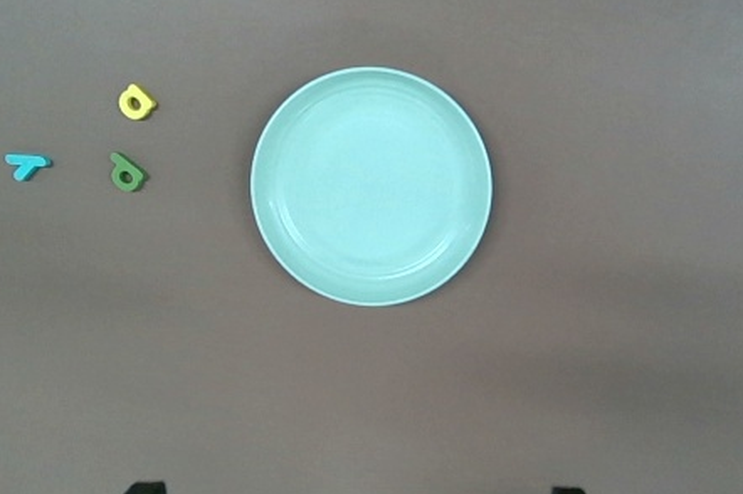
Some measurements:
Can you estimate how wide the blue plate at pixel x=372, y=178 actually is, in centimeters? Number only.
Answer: 19.9
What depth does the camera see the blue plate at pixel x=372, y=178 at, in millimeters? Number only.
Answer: 555
